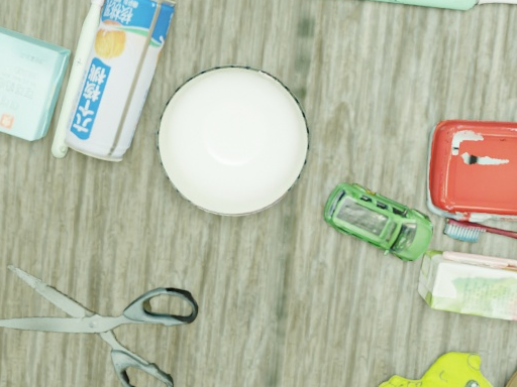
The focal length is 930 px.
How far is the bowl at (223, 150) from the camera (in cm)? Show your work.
Opposite edges: (157, 140), (308, 140)
True size ≈ 11.9 cm
Size in the image = 308 - 157 = 151 px
Depth = focal length * true size / size in the image = 930 * 11.9 / 151 = 73.3 cm
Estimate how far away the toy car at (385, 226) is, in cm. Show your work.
Opposite edges: (328, 198), (429, 243)
True size ≈ 9.1 cm
Size in the image = sqrt((429 - 328)^2 + (243 - 198)^2) = 111 px
Depth = focal length * true size / size in the image = 930 * 9.1 / 111 = 76.2 cm
